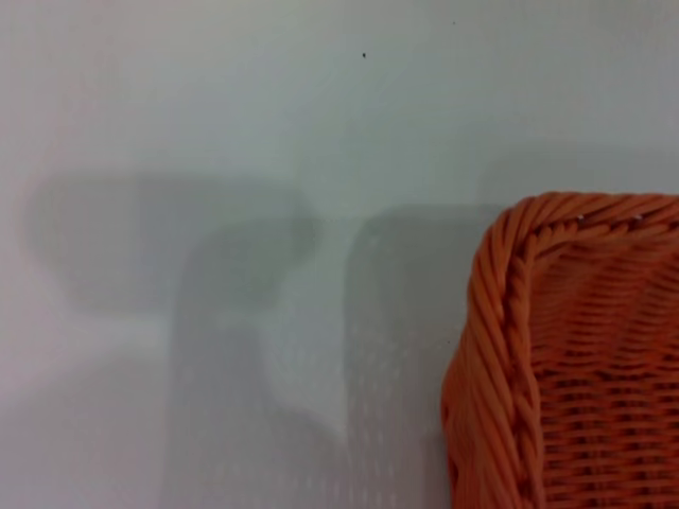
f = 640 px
In the comparison between the surface at (286, 452) and the surface at (279, 183), the closer to the camera is the surface at (286, 452).
The range from the camera to the surface at (228, 296) is 23.9 cm.
Along the camera's viewing axis, the surface at (337, 484) is 22.5 cm out.
Measured in 3D, the distance from the surface at (228, 296) to the surface at (178, 492) is 6.9 cm.
The vector from the surface at (337, 484) to the surface at (247, 476) has a length of 3.1 cm.
The distance between the lens and the surface at (15, 308) is 22.0 cm.
The distance of the surface at (15, 308) from the surface at (279, 183) is about 10.6 cm.
The surface at (178, 492) appears at a camera distance of 21.2 cm.
